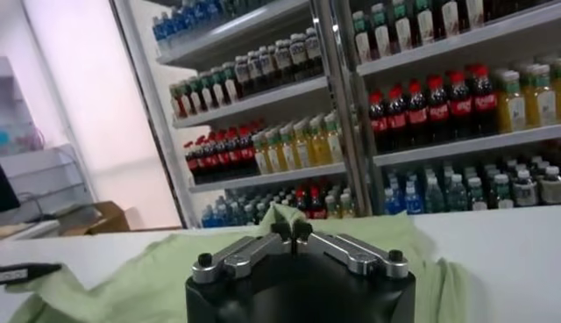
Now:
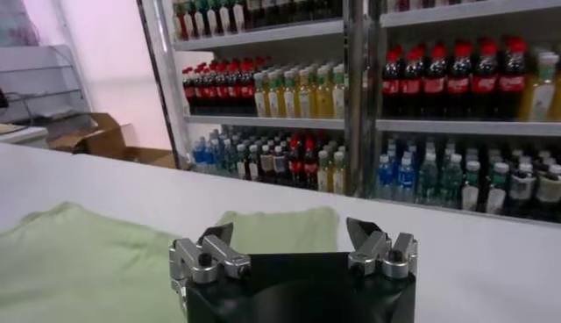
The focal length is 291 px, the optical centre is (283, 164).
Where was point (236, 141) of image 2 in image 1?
[242, 203]
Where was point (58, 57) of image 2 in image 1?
[62, 156]
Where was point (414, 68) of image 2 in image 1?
[396, 104]
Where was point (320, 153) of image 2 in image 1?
[326, 198]
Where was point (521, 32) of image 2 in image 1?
[479, 61]
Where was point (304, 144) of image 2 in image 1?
[309, 193]
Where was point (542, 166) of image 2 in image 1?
[538, 171]
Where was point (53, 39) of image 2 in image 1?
[57, 141]
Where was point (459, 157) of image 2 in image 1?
[459, 176]
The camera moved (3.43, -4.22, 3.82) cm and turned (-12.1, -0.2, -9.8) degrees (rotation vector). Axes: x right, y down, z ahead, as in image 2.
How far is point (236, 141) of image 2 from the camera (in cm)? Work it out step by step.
Match in image 1: (242, 203)
Lens distortion: small
Without the rotation = (242, 203) rotated by (12.1, 0.2, 9.8) degrees = (242, 134)
Shift in y = 134 - 141 = -7 px, too small to triangulate
Estimated depth ≈ 151.4 cm
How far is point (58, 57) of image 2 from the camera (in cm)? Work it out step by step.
Match in image 1: (62, 156)
Lens distortion: small
Without the rotation = (62, 156) rotated by (12.1, 0.2, 9.8) degrees = (64, 54)
Shift in x = 64 - 58 = 6 px, too small to triangulate
Estimated depth ≈ 284.3 cm
